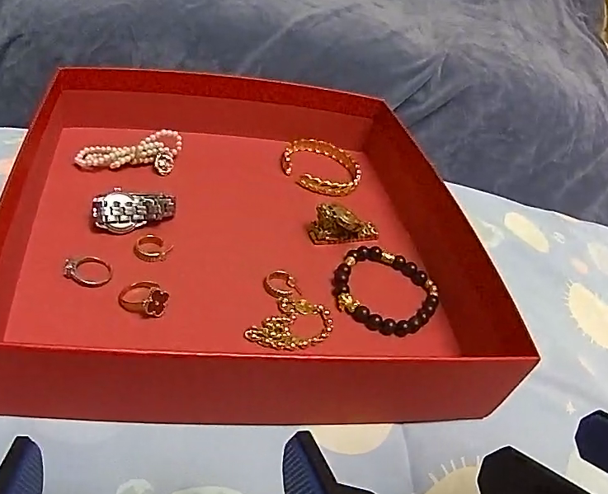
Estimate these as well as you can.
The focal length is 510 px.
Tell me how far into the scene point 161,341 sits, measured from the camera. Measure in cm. The camera is 22.4 centimetres from point 161,341.
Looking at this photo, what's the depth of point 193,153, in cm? Close to 34.7 centimetres.
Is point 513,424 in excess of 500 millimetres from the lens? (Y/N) N
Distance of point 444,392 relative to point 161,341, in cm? Close to 13.0 centimetres.
